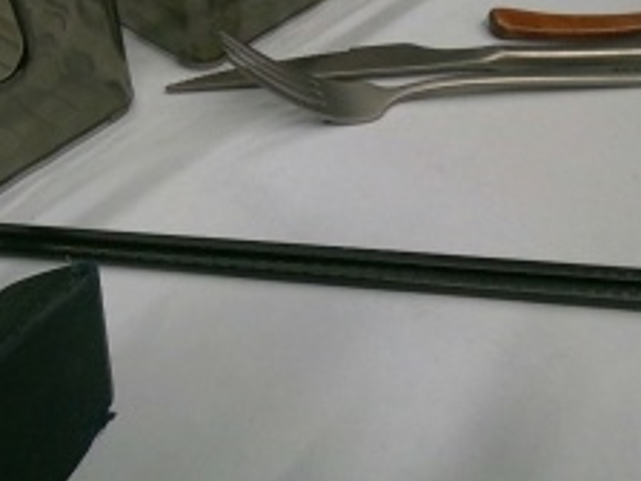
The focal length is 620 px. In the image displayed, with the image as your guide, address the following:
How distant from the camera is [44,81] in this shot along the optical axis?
0.180 metres

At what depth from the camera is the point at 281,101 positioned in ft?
0.730

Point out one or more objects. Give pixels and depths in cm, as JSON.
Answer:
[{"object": "fork", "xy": [422, 93], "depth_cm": 22.9}, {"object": "black chopsticks", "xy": [333, 261], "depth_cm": 17.6}]

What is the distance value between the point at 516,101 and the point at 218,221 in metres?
0.123

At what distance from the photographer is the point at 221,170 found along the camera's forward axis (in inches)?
7.83

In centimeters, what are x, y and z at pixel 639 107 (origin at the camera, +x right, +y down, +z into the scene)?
(12.4, -5.2, 23.4)

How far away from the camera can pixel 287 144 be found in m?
0.209

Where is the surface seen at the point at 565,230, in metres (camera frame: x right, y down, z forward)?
(0.077, -0.003, 0.192)

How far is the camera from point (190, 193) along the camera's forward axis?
0.631 ft

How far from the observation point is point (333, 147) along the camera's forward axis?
209 mm

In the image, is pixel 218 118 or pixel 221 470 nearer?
pixel 221 470

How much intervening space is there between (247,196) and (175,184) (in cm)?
2.2

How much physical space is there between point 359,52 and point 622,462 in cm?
16.8

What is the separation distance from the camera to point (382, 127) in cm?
21.7

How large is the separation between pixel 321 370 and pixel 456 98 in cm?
12.4

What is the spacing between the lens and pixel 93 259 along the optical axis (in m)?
0.174

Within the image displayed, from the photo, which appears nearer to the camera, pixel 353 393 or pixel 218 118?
pixel 353 393
